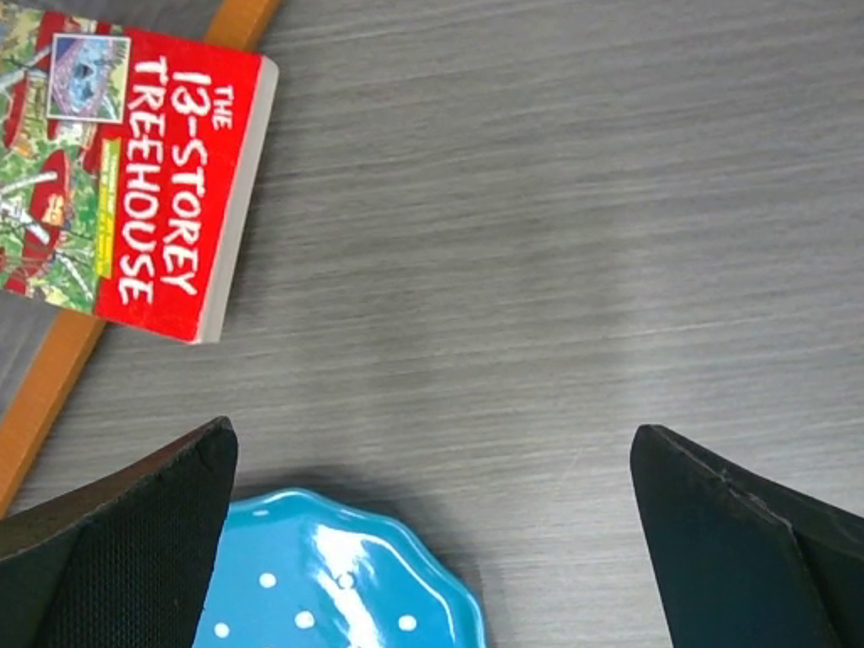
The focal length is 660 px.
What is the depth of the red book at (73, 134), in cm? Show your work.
Physical span: about 12.7 cm
Endpoints: (38, 297), (98, 22)
Span in the image = sqrt((98 - 38)^2 + (297 - 22)^2) = 281 px
Depth = focal length * physical span / span in the image = 660 * 12.7 / 281 = 29.8 cm
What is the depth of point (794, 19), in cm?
29.6
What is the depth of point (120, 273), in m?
0.29
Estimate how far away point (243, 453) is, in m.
0.34
